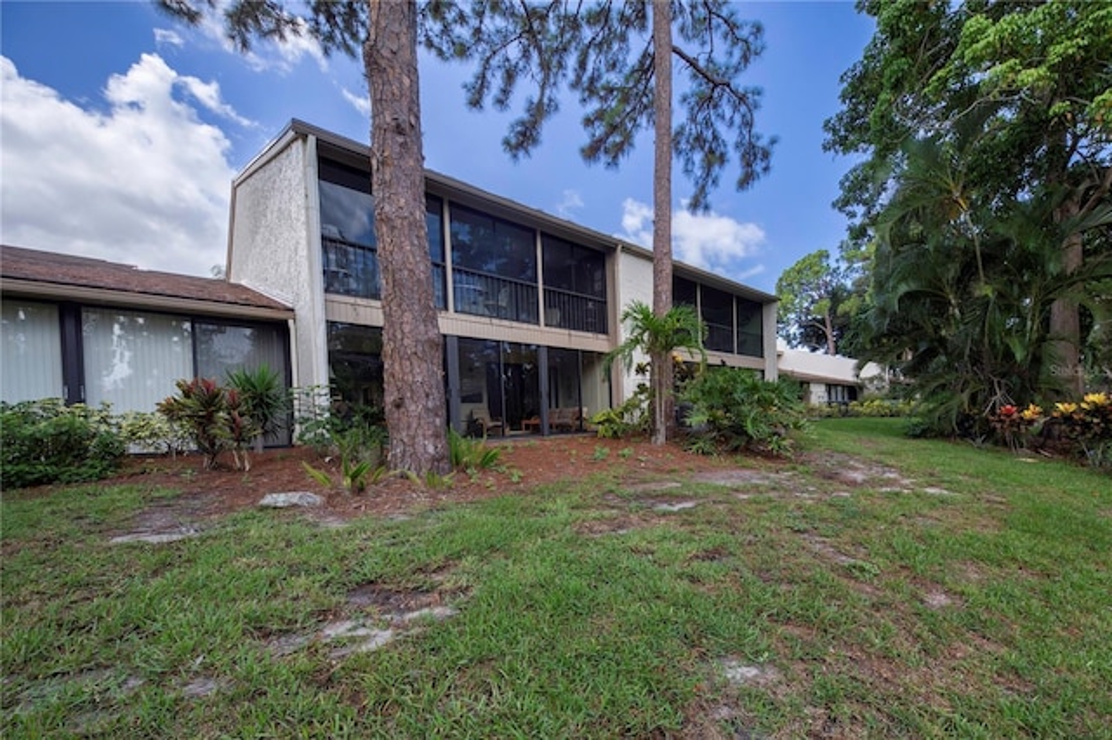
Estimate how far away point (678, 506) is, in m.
3.58
